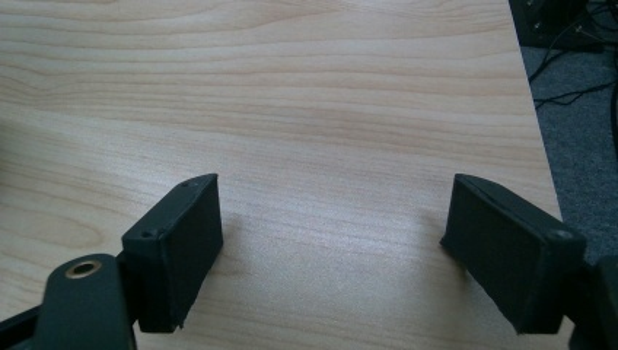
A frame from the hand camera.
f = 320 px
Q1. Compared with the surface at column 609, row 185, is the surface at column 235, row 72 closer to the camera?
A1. Yes.

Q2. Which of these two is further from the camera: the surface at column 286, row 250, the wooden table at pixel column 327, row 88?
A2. The wooden table at pixel column 327, row 88.

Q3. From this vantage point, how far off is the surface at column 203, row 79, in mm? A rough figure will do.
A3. 141 mm.

